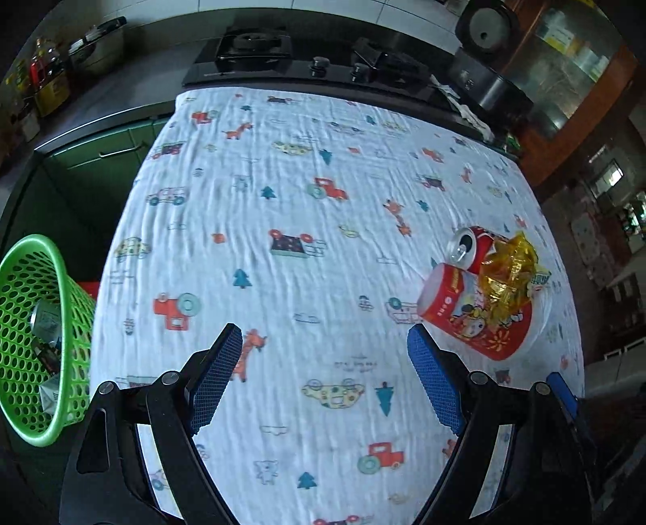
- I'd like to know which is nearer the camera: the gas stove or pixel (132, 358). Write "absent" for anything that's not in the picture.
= pixel (132, 358)
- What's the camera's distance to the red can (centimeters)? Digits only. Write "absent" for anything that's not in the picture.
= 22.4
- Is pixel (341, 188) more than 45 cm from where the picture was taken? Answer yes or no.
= no
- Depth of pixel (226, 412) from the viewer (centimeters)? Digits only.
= 16.2
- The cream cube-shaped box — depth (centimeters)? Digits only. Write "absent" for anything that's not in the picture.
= absent
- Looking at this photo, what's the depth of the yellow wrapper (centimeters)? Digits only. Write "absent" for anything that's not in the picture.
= 16.2
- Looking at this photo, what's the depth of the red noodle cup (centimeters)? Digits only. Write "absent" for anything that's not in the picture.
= 18.2
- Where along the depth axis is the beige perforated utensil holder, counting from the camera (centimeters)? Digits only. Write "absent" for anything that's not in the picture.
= absent
